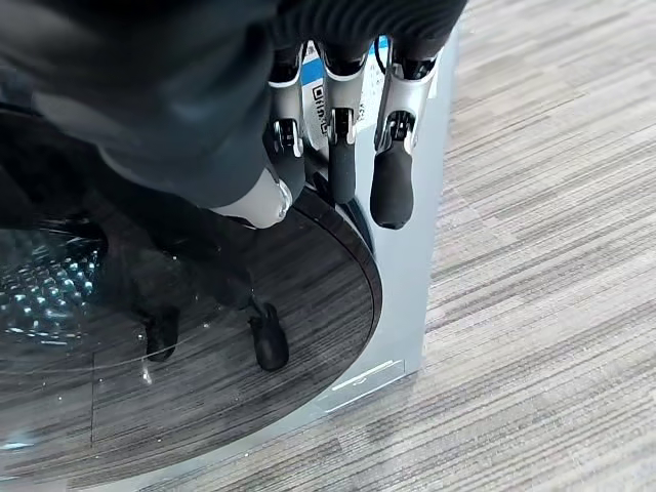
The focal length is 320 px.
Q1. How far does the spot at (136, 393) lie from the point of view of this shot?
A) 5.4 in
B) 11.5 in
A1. B)

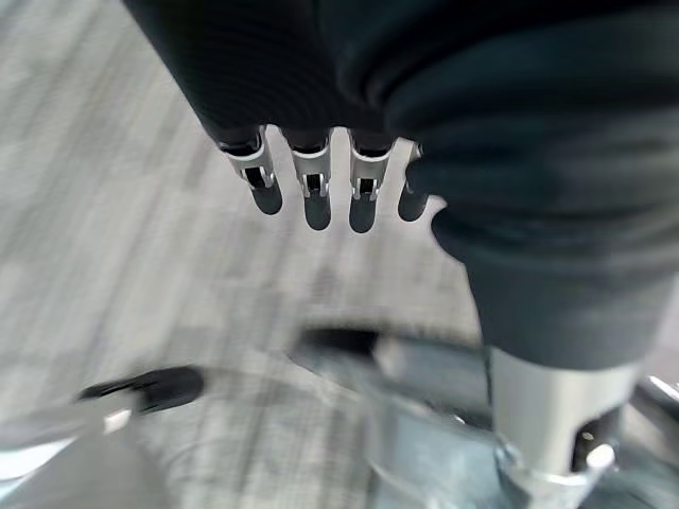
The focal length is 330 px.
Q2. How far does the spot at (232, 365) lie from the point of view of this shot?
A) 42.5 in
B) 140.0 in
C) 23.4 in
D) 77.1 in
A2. C)

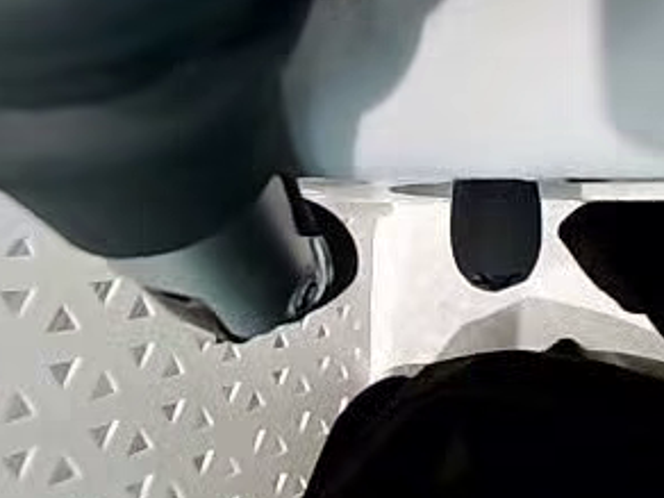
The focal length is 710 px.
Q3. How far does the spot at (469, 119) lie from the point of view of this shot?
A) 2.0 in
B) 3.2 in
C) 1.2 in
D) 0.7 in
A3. B)

